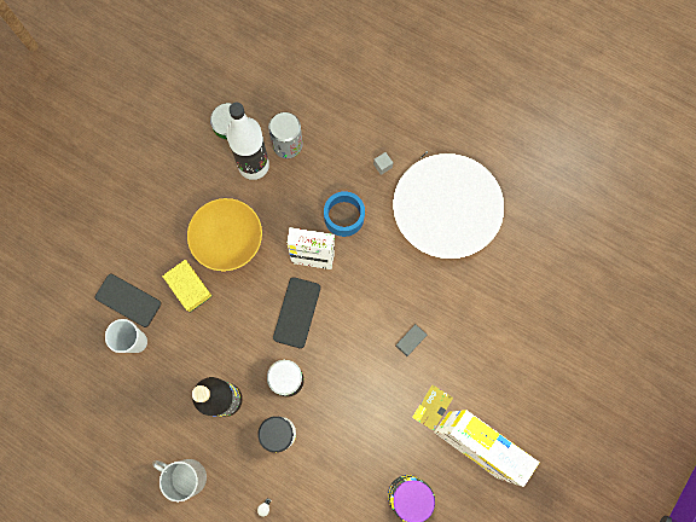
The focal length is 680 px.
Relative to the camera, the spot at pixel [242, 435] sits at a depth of 1.50 m.
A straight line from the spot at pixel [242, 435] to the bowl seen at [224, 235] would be 0.47 m long.
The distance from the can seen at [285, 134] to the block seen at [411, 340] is 0.54 m.
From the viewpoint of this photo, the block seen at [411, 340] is 1.53 m away.
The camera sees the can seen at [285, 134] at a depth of 1.55 m.
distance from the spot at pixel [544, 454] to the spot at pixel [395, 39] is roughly 1.05 m
